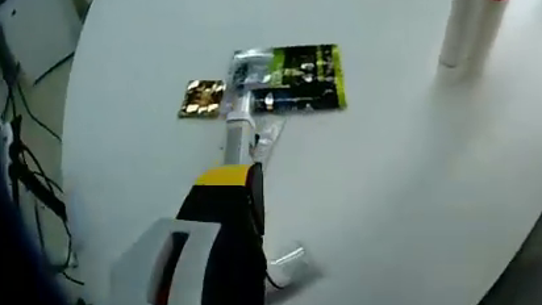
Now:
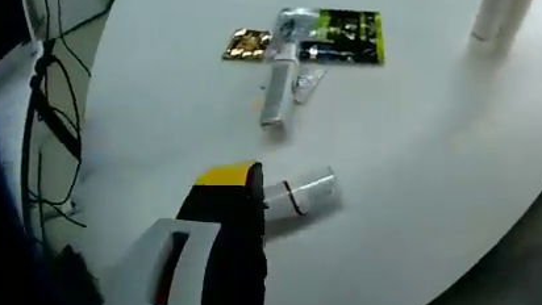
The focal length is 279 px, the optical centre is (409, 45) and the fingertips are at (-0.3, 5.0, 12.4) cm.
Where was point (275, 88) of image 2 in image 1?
[231, 153]
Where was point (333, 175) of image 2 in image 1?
[304, 247]
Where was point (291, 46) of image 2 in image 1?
[243, 101]
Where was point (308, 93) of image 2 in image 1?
[269, 152]
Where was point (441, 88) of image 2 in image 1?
[411, 129]
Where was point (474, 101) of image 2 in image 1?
[449, 137]
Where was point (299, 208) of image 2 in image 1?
[276, 283]
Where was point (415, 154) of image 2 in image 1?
[390, 210]
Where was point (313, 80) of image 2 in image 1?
[273, 135]
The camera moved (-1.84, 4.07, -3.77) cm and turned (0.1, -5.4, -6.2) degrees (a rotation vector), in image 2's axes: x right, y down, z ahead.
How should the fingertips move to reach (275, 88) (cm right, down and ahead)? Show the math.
Same point in image 1: (231, 153)
Lens distortion: too large to triangulate
Estimated depth ≈ 25.6 cm
Right of the camera ≈ -13.5 cm
Down from the camera ≈ 4.3 cm
From the fingertips = (right, down, depth) − fingertips = (-13.5, 4.3, 25.6) − (-0.3, 5.0, 12.4) = (-13.2, -0.7, 13.2) cm
Between the fingers? no
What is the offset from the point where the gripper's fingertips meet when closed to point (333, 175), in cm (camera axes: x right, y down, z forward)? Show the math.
Same point in image 1: (304, 247)
Lens distortion: too large to triangulate
Estimated depth ≈ 20.9 cm
Right of the camera ≈ -6.3 cm
Down from the camera ≈ 10.8 cm
From the fingertips = (right, down, depth) − fingertips = (-6.3, 10.8, 20.9) − (-0.3, 5.0, 12.4) = (-6.0, 5.8, 8.5) cm
Between the fingers? no
